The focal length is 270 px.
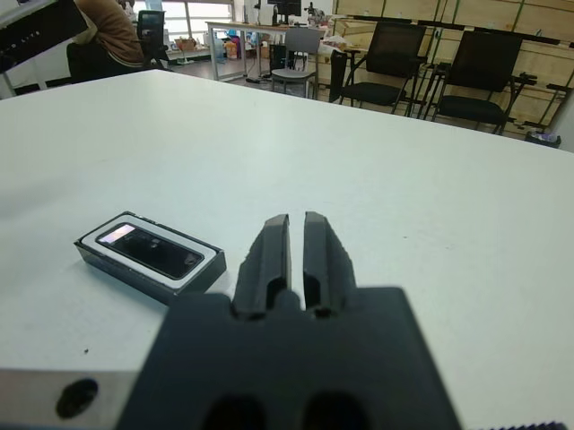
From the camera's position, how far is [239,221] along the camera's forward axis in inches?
10.56

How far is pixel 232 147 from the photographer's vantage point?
41.9 centimetres

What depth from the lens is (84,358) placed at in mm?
156

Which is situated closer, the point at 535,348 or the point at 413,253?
the point at 535,348

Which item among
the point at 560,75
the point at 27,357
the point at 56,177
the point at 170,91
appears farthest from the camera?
the point at 560,75

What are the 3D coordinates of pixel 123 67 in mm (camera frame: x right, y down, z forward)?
(-1341, -1261, 2040)

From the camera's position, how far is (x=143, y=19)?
7.203 ft

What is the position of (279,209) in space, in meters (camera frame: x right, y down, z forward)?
(-0.018, -0.023, 0.289)

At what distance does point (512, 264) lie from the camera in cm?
23.8

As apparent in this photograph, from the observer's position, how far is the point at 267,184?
332 mm

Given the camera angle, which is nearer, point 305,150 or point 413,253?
point 413,253

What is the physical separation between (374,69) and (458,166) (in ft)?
7.687

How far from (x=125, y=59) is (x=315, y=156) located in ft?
7.943

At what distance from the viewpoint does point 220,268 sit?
207 millimetres

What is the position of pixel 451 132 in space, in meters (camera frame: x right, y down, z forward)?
(0.310, -0.195, 0.529)

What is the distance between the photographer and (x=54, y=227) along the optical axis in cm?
24.6

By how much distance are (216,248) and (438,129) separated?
0.527m

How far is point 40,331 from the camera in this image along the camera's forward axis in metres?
0.167

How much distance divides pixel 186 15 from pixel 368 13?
2.716 meters

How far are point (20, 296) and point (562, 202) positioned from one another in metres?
0.567

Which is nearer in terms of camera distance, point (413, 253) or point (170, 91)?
point (413, 253)

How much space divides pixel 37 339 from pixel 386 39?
2765 mm

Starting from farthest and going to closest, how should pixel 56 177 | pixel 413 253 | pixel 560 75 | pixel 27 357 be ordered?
1. pixel 560 75
2. pixel 56 177
3. pixel 413 253
4. pixel 27 357
